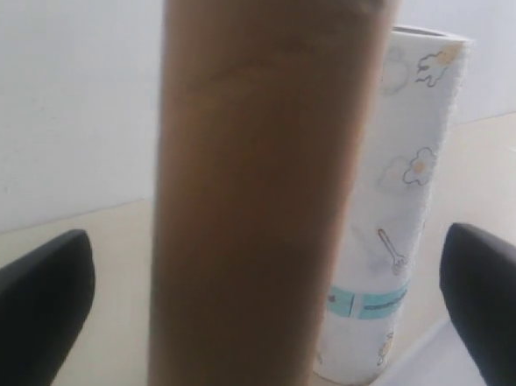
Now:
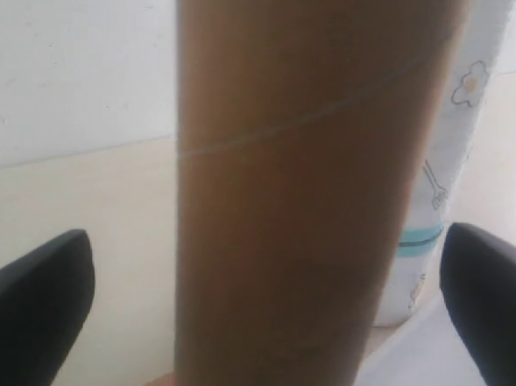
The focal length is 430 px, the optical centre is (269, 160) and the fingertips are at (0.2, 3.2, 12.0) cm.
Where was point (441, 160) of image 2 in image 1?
[397, 230]
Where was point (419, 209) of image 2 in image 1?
[380, 275]
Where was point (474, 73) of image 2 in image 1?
[421, 157]
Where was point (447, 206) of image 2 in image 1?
[407, 270]
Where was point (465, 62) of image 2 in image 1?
[412, 150]
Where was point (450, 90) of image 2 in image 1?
[401, 172]
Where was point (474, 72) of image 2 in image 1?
[421, 156]
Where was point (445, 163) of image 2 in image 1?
[401, 232]
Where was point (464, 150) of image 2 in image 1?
[419, 221]
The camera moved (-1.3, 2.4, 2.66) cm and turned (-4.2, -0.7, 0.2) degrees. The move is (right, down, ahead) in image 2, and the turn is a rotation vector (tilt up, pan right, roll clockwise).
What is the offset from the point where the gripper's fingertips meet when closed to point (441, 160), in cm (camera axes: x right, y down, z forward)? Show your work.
Same point in image 1: (397, 230)
Lens distortion: small
Corrected for the turn = (397, 230) rotated by (4.2, 0.7, -0.2) degrees = (402, 198)
Shift in x = 402 - 441 = -39 px
Pixels from centre = 402 - 269 = 133 px
Depth = (focal length * move right - pixels from centre * move ahead) / shift = (430 * (-1.3) - 133 * 2.66) / (-39) = (-559 - 353.78) / (-39) = -912.78 / (-39) = 23.4 cm
Right of the camera = (x - centre x) * depth / focal length = (441 - 269) * 23.4 / 430 = 9.4 cm
Down from the camera = (y - centre y) * depth / focal length = (160 - 160) * 23.4 / 430 = 0.0 cm
Offset = (right, down, depth) - fingertips = (9.4, 0.0, 23.4) - (0.2, 3.2, 12.0) = (9.2, -3.2, 11.4) cm
If I closed now, would that point be between the fingertips? no
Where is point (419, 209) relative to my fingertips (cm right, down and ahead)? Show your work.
Same point in image 1: (380, 275)
Lens distortion: small
Corrected for the turn = (380, 275) rotated by (4.2, 0.7, -0.2) degrees = (384, 242)
Shift in x = 384 - 419 = -35 px
Pixels from centre = 384 - 269 = 115 px
Depth = (focal length * move right - pixels from centre * move ahead) / shift = (430 * (-1.3) - 115 * 2.66) / (-35) = (-559 - 305.9) / (-35) = -864.9 / (-35) = 24.7 cm
Right of the camera = (x - centre x) * depth / focal length = (419 - 269) * 24.7 / 430 = 8.6 cm
Down from the camera = (y - centre y) * depth / focal length = (209 - 160) * 24.7 / 430 = 2.8 cm
Offset = (right, down, depth) - fingertips = (8.6, 2.8, 24.7) - (0.2, 3.2, 12.0) = (8.4, -0.4, 12.7) cm
If I closed now, would that point be between the fingertips? no
